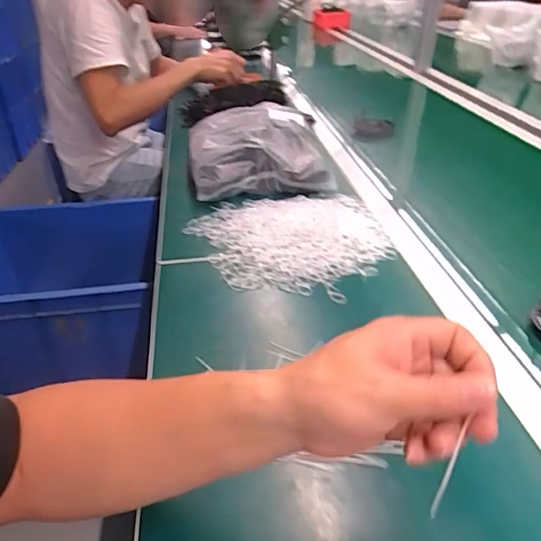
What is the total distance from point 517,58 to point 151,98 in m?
1.351

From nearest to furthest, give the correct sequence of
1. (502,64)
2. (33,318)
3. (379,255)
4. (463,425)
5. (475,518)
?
(463,425)
(475,518)
(379,255)
(33,318)
(502,64)

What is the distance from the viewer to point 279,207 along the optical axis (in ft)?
2.572

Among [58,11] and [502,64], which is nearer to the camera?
[58,11]

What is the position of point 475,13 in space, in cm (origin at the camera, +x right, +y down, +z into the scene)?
(94.2, -119.1, 231.9)

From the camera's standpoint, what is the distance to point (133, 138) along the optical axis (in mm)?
1356

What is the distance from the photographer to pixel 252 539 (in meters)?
0.382

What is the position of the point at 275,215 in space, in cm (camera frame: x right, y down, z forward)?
(0.6, -8.7, 75.8)

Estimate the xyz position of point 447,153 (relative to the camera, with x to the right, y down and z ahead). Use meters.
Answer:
(0.436, -0.290, 1.231)

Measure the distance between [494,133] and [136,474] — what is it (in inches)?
46.50

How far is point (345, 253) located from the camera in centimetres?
68.5

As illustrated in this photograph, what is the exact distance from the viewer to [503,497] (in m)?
0.384

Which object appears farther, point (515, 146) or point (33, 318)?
point (515, 146)

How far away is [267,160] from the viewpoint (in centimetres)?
83.8

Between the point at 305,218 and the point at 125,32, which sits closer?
the point at 305,218

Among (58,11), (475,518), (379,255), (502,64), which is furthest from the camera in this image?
(502,64)

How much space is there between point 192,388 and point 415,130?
1.331 meters

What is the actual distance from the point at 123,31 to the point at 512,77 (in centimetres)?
138.6

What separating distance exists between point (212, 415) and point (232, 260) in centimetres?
39.5

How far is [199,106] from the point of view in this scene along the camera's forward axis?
1220 mm

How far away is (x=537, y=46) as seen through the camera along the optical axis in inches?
66.76

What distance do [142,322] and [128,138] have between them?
2.039 feet

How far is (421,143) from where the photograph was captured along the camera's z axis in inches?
54.09
